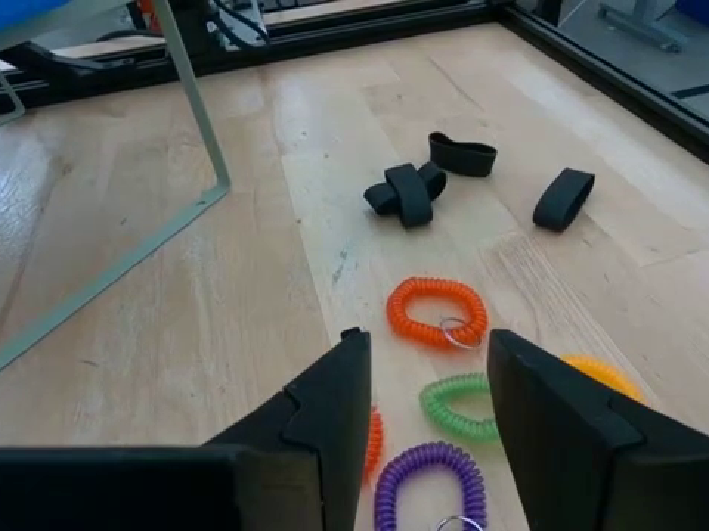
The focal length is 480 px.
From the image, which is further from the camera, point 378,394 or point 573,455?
point 378,394

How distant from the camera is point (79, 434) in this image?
0.238m

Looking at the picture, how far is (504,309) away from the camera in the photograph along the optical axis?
263 millimetres

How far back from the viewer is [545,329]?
25.0 cm

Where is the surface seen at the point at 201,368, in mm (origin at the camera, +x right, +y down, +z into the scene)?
(-81, 55, 259)

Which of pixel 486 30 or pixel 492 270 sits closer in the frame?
pixel 492 270

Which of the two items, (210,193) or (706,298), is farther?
(210,193)

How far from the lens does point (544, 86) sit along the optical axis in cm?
44.8

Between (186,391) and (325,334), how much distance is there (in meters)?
0.077

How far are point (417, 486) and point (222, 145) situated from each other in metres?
0.338

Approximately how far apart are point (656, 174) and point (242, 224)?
0.302 metres

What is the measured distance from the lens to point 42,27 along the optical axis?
0.228m

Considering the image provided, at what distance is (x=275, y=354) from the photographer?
0.851 feet

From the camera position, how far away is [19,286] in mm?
322

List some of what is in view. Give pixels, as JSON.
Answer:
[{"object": "red ring", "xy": [372, 438]}]

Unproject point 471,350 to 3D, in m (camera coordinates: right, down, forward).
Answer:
(0.062, 0.045, 0.247)

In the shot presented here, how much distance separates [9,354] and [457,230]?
0.277 m

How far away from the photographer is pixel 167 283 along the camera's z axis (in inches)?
12.17
